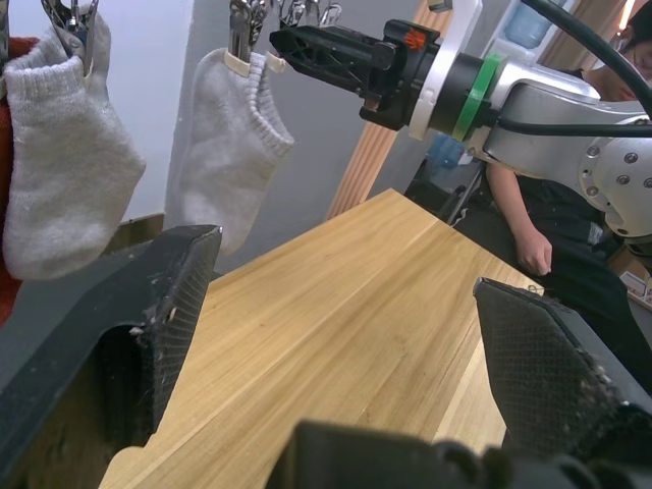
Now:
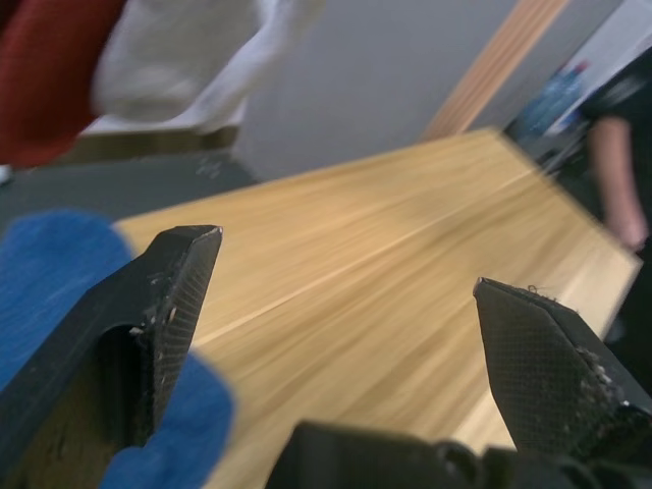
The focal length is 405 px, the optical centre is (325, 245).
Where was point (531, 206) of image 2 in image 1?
[437, 258]
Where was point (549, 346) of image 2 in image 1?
on the gripper
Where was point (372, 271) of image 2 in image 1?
[295, 364]
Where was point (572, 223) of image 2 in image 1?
[475, 267]
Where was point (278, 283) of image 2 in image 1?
[202, 402]
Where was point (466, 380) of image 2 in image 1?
hidden
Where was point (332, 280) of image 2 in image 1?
[257, 384]
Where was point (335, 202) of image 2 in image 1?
[251, 300]
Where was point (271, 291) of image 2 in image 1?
[195, 413]
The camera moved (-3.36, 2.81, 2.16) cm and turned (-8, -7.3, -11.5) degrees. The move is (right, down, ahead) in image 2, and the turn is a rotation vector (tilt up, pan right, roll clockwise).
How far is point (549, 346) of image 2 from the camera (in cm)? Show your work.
Match in image 1: it moves with the camera, so can't triangulate
Depth by eye ≈ 7.5 cm
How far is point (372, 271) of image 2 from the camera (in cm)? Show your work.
Match in image 1: (295, 364)
Lens distortion: small
Without the rotation = (295, 364) rotated by (8, 7.3, 11.5) degrees = (330, 302)
Disparity in x = 330 - 372 = -42 px
Pixels from centre = 330 - 325 = 5 px
Depth = (focal length * move right - pixels from centre * move ahead) / disparity = (405 * (-3.36) - 5 * 2.16) / (-42) = (-1360.8 - 10.8) / (-42) = -1371.6 / (-42) = 32.7 cm
